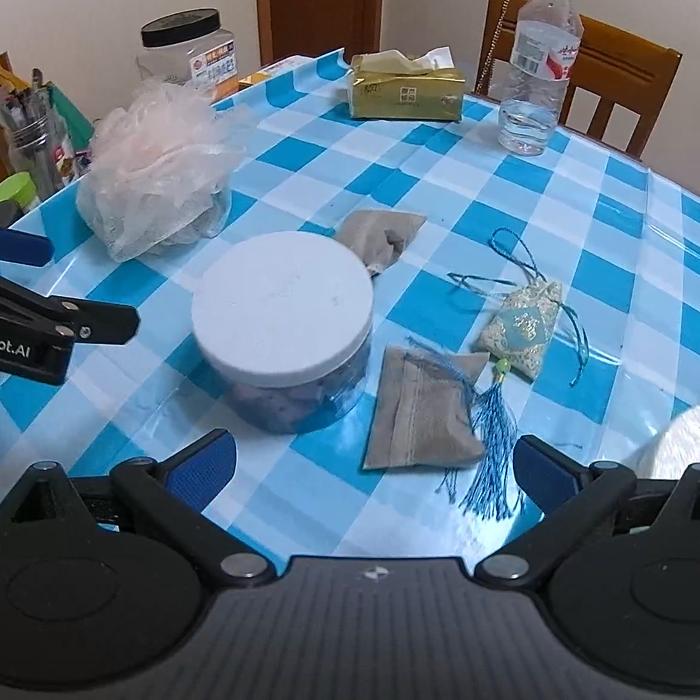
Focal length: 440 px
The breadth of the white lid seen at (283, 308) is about 93 millimetres.
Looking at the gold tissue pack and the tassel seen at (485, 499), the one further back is the gold tissue pack.
